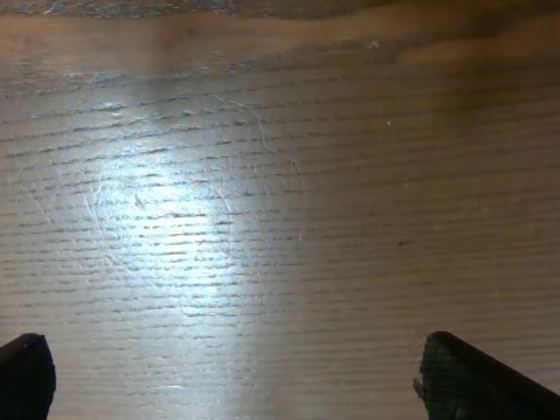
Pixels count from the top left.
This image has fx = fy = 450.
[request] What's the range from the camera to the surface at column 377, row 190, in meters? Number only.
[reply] 0.147
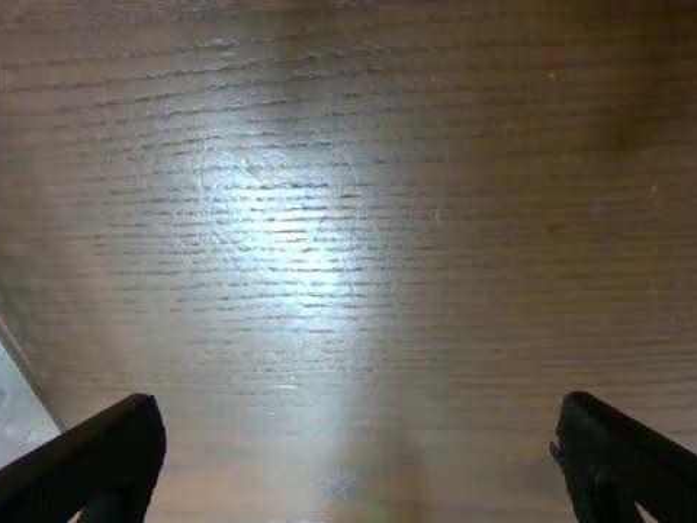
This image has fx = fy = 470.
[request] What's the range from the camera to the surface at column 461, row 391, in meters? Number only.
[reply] 0.186
